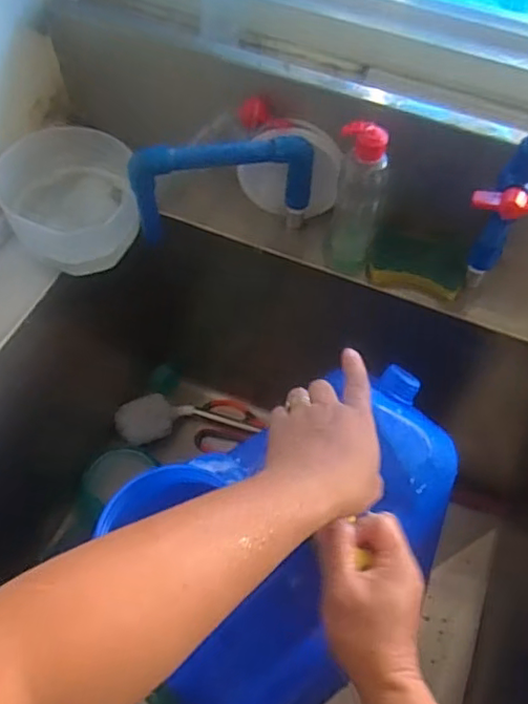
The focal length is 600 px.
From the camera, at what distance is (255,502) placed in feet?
1.160

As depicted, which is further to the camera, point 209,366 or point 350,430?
point 209,366

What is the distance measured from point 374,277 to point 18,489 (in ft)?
1.642

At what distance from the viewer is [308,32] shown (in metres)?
0.639

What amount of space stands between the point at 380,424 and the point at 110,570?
0.281 metres

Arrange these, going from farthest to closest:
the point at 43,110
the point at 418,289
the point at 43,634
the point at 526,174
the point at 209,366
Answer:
1. the point at 209,366
2. the point at 43,110
3. the point at 418,289
4. the point at 526,174
5. the point at 43,634

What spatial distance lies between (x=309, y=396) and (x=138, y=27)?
431mm

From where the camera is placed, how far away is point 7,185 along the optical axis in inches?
24.43

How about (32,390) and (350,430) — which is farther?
(32,390)

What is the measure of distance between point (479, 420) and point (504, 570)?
11.51 inches

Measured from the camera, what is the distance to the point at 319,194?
637 millimetres

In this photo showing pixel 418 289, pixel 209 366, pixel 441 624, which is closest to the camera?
pixel 418 289

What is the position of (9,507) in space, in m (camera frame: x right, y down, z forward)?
(-0.311, 0.191, 0.744)

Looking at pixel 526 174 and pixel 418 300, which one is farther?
pixel 418 300

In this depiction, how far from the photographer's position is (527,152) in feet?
1.629

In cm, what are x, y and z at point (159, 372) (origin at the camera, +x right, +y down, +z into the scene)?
(-16.9, 3.4, 97.9)

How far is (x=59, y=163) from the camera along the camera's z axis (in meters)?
0.649

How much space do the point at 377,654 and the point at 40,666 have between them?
23.7 cm

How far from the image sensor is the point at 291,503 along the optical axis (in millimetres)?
364

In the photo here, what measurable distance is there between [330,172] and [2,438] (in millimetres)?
447

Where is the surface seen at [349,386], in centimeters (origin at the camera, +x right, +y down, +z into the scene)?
(6.9, 2.8, 48.7)

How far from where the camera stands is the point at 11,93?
0.651 m

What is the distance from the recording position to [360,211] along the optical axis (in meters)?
0.586
